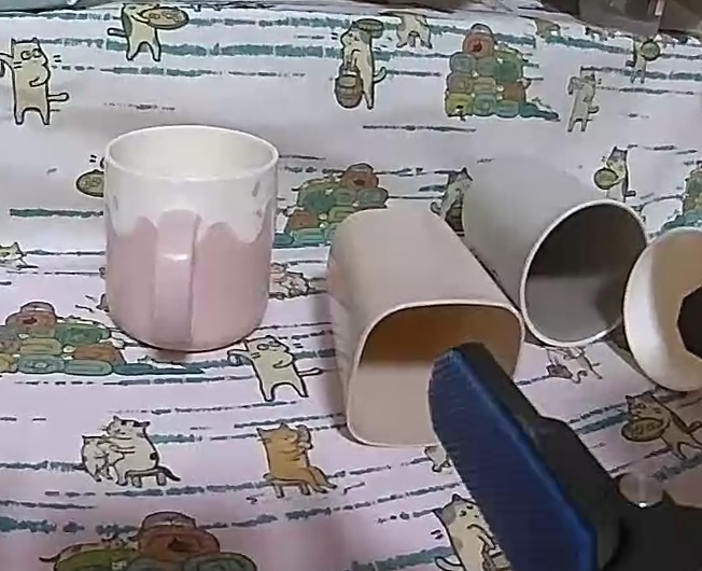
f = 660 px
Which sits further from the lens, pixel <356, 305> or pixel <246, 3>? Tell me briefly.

Farther: pixel <246, 3>

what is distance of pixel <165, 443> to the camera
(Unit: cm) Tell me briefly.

Around 25.5 centimeters.

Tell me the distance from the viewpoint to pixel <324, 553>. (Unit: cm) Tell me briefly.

Somewhere near 21.9 centimeters.

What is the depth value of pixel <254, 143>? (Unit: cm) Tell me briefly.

32.3 centimeters or so.

